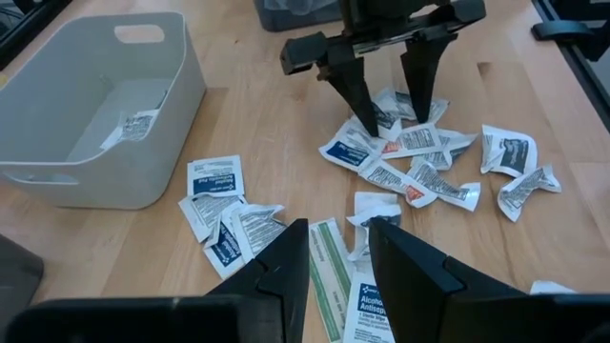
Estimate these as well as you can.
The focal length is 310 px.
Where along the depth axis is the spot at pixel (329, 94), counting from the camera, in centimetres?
33.7 centimetres from the camera.
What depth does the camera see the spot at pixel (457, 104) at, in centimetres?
Maybe 31.0 centimetres.
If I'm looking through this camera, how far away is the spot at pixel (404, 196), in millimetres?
I'd say 257 millimetres.
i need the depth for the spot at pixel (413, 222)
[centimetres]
Its depth is about 24.3 centimetres.
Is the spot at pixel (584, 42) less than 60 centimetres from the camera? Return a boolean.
True
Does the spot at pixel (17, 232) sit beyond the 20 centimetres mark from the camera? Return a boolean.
True
